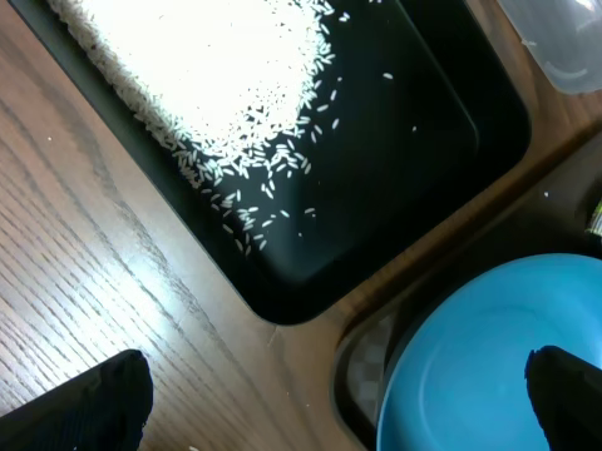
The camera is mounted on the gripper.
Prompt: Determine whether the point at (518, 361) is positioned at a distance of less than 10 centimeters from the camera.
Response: No

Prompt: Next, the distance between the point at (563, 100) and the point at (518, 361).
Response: About 18.2 centimeters

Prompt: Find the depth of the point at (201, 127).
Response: About 23.6 centimeters

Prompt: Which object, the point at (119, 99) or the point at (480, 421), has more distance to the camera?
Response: The point at (480, 421)

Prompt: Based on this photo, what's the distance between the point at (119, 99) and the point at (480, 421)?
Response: About 30.4 centimeters

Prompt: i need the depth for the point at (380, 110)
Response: About 24.6 centimeters

